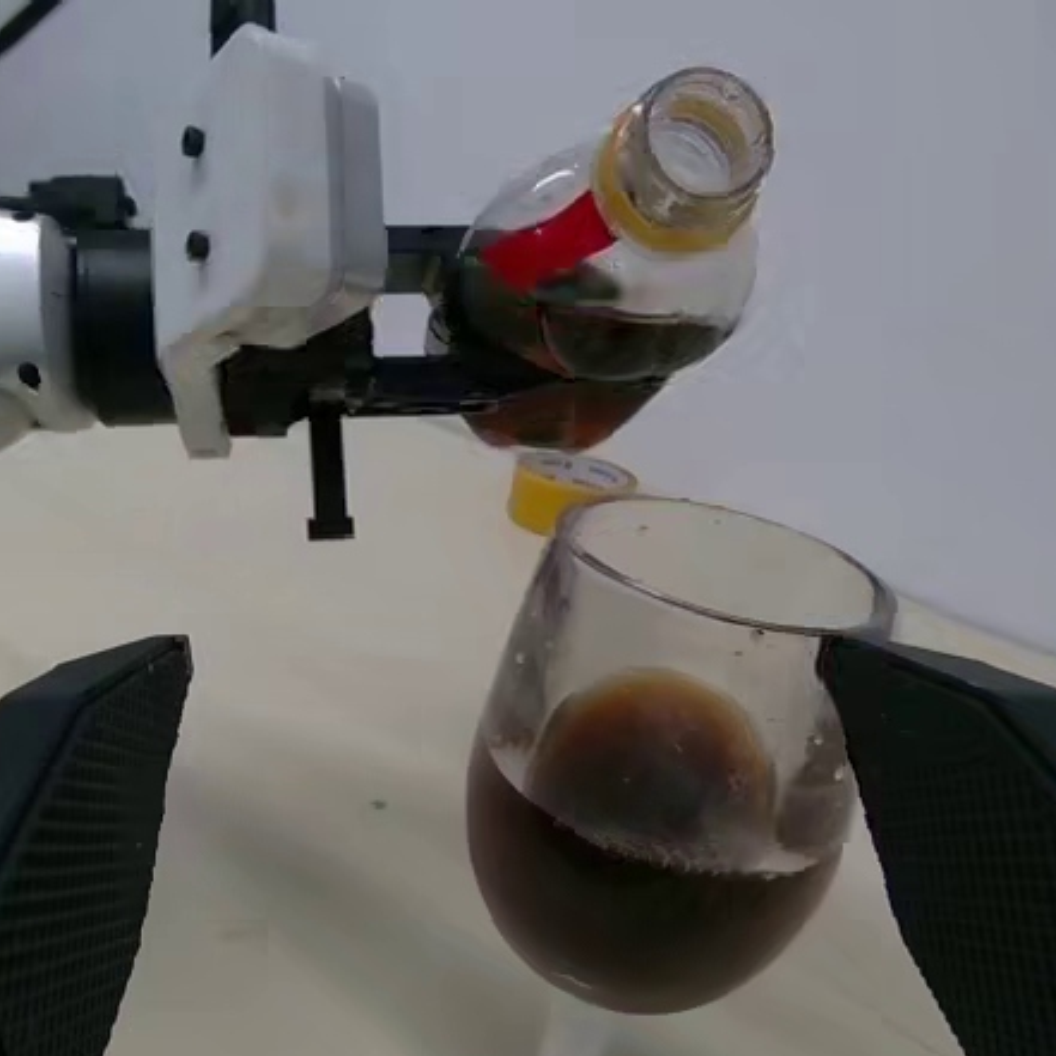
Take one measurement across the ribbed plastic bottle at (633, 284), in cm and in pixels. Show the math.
Real span ≈ 5.2 cm
Opposite edges: (538, 168), (695, 360)
Span in pixels = √((695 − 538)² + (360 − 168)²) = 248 px
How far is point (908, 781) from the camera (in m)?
0.087
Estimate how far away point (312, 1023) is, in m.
0.262
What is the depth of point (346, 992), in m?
0.273
